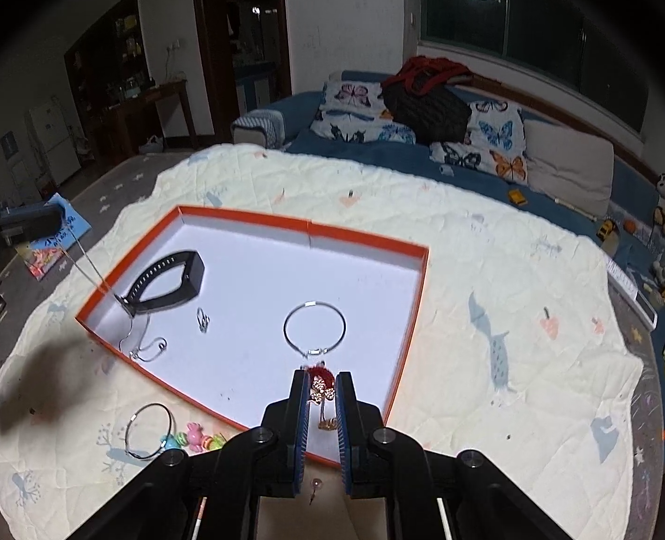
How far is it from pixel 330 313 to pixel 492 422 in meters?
0.15

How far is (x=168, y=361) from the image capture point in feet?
0.65

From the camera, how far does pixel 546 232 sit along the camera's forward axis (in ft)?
1.08

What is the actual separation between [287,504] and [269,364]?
0.10 meters

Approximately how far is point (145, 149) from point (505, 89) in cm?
301.5

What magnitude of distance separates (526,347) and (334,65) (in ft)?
6.60

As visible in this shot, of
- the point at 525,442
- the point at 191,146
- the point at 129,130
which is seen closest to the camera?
the point at 525,442

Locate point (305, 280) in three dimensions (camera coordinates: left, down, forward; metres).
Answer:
(0.024, 0.010, 0.255)

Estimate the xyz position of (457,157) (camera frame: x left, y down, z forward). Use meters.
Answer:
(-0.623, -0.574, 1.266)

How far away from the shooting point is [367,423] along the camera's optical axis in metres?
0.08

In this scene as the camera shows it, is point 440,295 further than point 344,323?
Yes

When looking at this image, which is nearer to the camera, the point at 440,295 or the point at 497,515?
the point at 497,515

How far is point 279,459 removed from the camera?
0.06 meters

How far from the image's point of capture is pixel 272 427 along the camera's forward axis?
7.8 cm

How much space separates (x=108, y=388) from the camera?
176 mm

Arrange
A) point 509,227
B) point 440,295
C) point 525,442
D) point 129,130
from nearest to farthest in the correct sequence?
point 525,442 → point 440,295 → point 509,227 → point 129,130

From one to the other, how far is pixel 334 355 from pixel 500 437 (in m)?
0.14

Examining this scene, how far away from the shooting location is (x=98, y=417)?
0.505 feet

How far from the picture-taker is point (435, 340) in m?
0.21

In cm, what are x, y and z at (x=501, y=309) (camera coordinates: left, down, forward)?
(-15.7, 3.2, 23.1)

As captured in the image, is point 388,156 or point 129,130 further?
point 129,130

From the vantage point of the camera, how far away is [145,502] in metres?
0.04

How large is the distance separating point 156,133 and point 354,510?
3.38 metres
